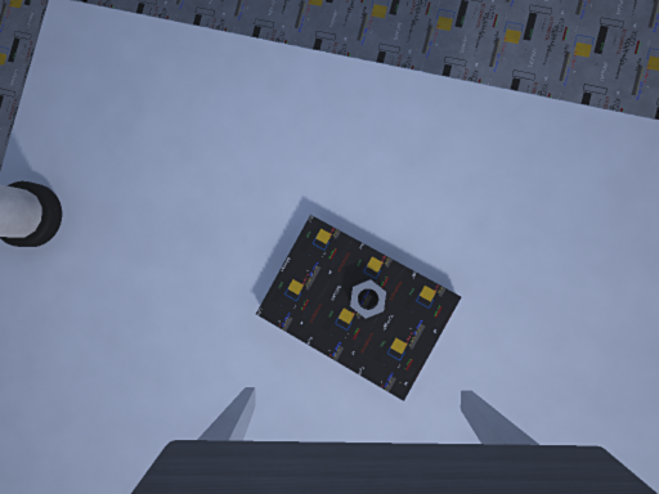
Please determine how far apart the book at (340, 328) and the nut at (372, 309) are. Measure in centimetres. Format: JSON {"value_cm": 5.1}
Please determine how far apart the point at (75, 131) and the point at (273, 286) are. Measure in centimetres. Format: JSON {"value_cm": 36.2}
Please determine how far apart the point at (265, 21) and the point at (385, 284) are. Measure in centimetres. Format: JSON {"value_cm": 146.6}
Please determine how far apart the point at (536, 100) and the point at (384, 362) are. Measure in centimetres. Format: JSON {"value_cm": 37.4}
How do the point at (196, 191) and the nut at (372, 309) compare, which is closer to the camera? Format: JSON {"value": "nut at (372, 309)"}
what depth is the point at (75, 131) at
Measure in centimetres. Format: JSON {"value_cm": 49.6}
